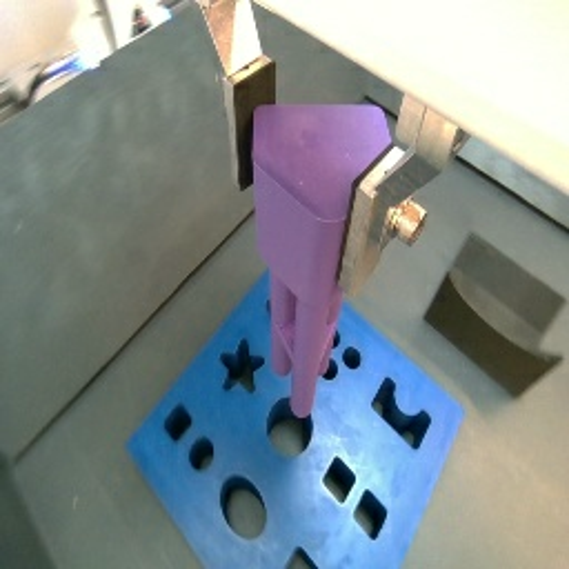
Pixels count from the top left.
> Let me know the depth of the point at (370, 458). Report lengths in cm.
Close to 31.1 centimeters.
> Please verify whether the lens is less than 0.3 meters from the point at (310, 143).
yes
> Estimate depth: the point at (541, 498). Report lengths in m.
It's roughly 0.342 meters from the lens.
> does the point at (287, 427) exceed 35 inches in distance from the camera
no
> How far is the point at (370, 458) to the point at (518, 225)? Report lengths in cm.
It's about 36.6 centimeters.
